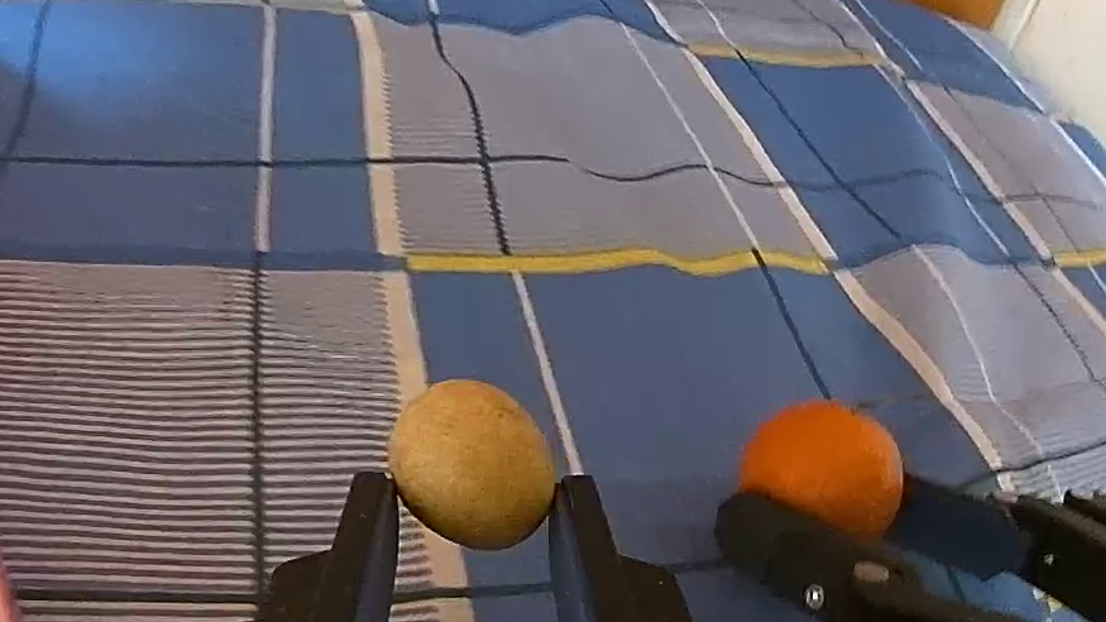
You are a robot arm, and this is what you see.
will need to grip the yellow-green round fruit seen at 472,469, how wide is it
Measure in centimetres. 2.3 centimetres, roughly.
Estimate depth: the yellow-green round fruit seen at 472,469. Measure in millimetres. Depth: 112 millimetres.
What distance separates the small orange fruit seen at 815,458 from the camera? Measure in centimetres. That's 15.9 centimetres.
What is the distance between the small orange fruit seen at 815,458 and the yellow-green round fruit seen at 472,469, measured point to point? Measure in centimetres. About 9.1 centimetres.
